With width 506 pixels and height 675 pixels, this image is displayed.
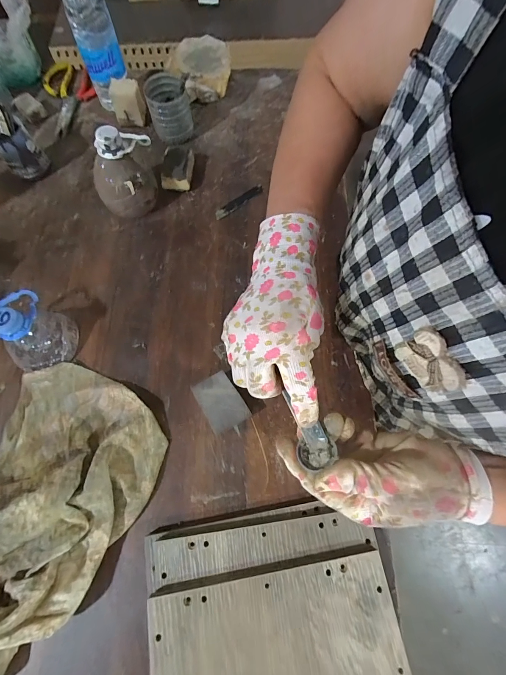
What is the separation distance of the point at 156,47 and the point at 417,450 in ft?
4.727

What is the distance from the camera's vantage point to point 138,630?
1.124ft

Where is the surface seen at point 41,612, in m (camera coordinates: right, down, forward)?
(-0.211, 0.274, 0.314)

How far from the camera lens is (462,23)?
15.8cm

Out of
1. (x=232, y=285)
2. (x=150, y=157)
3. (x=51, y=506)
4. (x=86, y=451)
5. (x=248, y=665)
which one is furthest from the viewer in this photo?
(x=150, y=157)

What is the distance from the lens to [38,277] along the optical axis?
1.596ft

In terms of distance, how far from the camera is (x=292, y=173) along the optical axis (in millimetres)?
292

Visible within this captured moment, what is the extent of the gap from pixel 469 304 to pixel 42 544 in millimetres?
489

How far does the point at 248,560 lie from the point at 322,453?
0.185 meters

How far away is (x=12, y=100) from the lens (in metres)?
0.585

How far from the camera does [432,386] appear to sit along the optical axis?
222 millimetres

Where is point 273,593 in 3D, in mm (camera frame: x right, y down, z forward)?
(21, 257, 316)

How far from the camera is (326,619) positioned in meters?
0.310

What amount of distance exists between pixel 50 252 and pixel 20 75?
36.2cm

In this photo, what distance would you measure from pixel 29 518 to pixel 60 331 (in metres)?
0.220

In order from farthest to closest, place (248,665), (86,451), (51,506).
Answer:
1. (86,451)
2. (51,506)
3. (248,665)

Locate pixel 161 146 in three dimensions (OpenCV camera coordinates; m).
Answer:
(-0.166, -0.346, 0.569)

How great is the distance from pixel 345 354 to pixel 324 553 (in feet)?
0.788

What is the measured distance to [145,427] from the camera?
406 millimetres

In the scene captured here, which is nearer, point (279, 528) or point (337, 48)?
point (337, 48)

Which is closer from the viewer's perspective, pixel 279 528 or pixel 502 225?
pixel 502 225

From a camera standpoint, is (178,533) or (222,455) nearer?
(178,533)

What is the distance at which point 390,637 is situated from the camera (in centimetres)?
30.3
